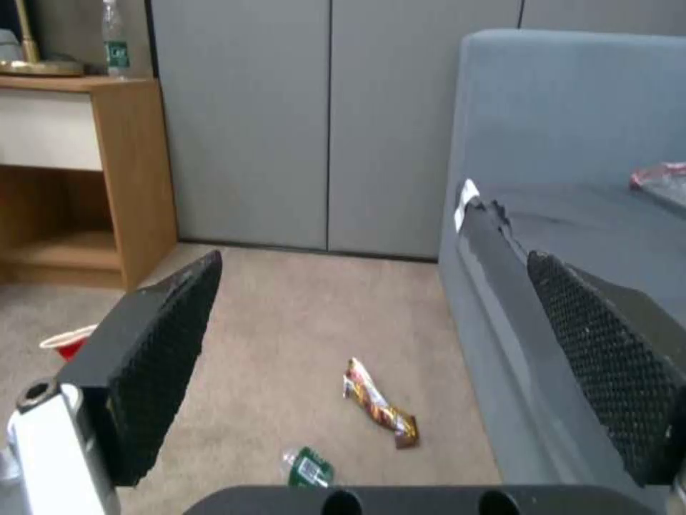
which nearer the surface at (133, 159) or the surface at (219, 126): surface at (133, 159)
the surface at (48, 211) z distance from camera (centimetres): 120
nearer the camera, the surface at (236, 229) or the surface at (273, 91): surface at (273, 91)
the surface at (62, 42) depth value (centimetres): 112
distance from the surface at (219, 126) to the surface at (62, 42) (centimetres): 52
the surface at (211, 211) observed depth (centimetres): 129
